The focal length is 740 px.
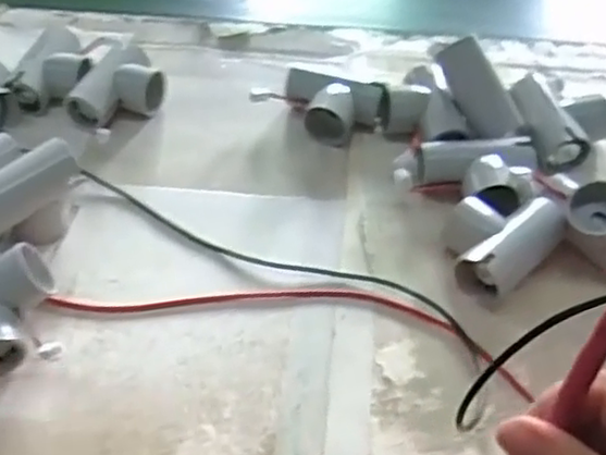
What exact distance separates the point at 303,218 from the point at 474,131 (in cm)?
14.3

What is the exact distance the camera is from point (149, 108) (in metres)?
0.579

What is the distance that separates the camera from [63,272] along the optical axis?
47.2 centimetres

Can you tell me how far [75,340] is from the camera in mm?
438

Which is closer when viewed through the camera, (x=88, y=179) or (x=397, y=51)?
(x=88, y=179)

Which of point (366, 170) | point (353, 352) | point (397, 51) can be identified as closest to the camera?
point (353, 352)

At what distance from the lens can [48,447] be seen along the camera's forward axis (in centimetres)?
39.4

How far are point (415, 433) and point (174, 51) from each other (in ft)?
1.236

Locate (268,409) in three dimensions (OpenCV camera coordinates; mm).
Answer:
(-19, 100, 407)

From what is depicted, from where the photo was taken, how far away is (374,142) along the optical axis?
563 mm

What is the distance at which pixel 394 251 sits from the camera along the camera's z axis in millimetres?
483

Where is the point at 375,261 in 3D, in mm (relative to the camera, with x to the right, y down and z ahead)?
(47, 22, 478)

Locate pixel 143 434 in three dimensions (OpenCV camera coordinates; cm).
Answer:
(-8.6, 11.2, 39.9)

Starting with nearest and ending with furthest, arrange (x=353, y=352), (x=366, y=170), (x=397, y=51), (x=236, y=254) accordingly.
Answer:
(x=353, y=352) < (x=236, y=254) < (x=366, y=170) < (x=397, y=51)

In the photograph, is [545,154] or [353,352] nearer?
[353,352]

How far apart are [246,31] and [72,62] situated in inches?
5.99

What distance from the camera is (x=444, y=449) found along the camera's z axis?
395 mm

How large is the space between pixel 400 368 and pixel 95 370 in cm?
17.6

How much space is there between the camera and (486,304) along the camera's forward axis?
0.454m

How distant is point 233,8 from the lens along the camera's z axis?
84.58 inches

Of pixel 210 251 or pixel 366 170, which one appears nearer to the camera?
pixel 210 251

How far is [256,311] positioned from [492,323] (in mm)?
143

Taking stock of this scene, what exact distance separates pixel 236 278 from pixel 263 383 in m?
0.081
